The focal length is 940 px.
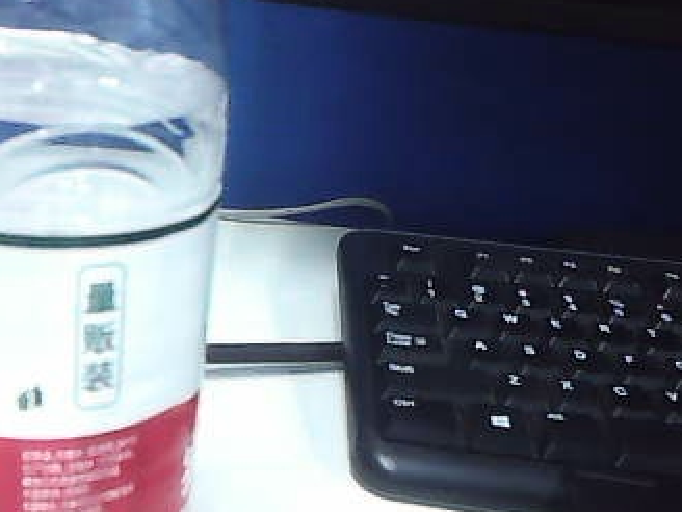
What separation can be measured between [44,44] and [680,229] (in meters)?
0.46

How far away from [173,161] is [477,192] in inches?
15.27

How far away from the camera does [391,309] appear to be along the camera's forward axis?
35.7 centimetres

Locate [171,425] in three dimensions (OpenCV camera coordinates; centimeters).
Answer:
(-3.1, 3.2, 17.2)

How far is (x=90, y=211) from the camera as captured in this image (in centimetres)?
14.5

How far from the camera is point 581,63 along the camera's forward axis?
1.618ft

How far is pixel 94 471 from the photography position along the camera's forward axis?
0.16 meters

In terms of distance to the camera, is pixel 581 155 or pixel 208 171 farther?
pixel 581 155

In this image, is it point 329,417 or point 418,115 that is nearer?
point 329,417

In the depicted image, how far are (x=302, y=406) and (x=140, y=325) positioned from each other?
0.19 meters

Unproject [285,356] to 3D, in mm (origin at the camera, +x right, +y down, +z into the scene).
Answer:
(-21, 39, 359)

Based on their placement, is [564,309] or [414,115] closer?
[564,309]

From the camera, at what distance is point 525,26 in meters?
0.36

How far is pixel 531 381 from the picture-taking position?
329mm

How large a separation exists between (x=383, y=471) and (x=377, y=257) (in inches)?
4.68

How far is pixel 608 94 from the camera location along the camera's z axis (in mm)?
501

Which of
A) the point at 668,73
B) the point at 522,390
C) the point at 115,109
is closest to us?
the point at 115,109

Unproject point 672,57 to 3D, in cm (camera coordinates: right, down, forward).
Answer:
(16.5, -9.8, 49.0)

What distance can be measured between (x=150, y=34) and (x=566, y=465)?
0.21 m

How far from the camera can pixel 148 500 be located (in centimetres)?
17.2

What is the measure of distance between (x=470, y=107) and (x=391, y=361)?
0.21 meters

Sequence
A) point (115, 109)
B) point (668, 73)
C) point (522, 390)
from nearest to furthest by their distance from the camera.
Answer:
point (115, 109) < point (522, 390) < point (668, 73)

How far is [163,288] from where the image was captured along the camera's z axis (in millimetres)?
158
